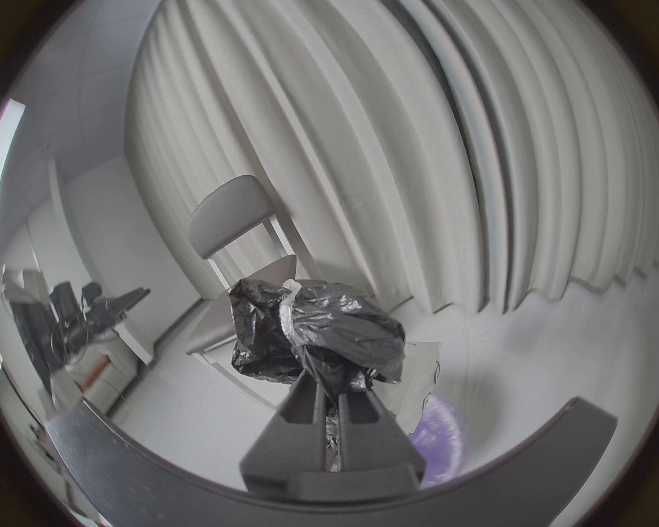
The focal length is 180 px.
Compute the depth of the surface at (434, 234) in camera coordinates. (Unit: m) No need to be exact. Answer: Around 0.51 metres.
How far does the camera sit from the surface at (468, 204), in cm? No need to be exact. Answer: It's about 38 centimetres away.
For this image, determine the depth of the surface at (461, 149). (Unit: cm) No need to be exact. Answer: I'd estimate 32 centimetres.
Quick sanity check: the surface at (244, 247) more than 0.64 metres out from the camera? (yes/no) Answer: Yes.
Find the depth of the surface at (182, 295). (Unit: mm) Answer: About 2275 millimetres.
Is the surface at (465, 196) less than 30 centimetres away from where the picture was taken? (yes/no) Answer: No.
